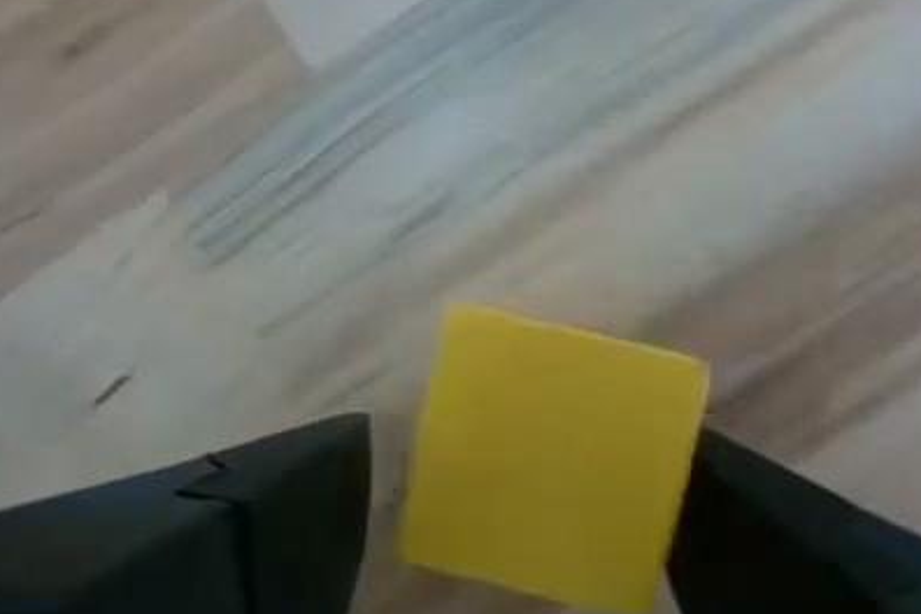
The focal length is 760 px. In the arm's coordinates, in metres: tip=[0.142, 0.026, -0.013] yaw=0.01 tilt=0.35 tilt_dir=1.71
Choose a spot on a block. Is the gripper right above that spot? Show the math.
Block: pixel (561, 415)
Spot straight below the gripper: (507, 450)
Gap right in the image: about 0.005 m
Gap up in the image: about 0.008 m
Image right, in the arm's axes = (cos(yaw), sin(yaw)) = (cos(0.01), sin(0.01)) = (1.000, 0.010)
Image up, in the arm's axes = (-sin(yaw), cos(yaw)) = (-0.010, 1.000)
Move = gap right * image right + gap up * image up = 0.005 * (1.000, 0.010) + 0.008 * (-0.010, 1.000) = (0.005, 0.008) m
Goal = tip + move = (0.142, 0.026) + (0.005, 0.008) = (0.147, 0.034) m
Distance to move = sqrt(0.005^2 + 0.008^2) = 0.009 m
Lined up (within 0.02 m)? 0.009 < 0.02, so yes
